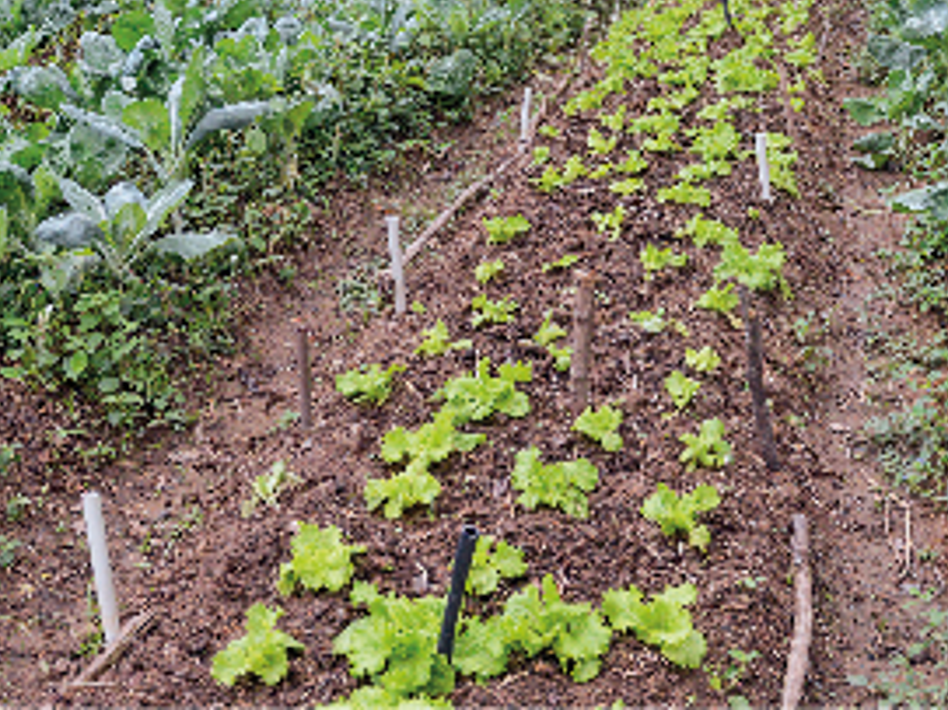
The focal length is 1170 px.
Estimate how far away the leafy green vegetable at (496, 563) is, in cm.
291.8
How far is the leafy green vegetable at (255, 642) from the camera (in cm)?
266.2
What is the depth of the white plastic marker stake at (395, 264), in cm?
453.7
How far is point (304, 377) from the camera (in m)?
3.803
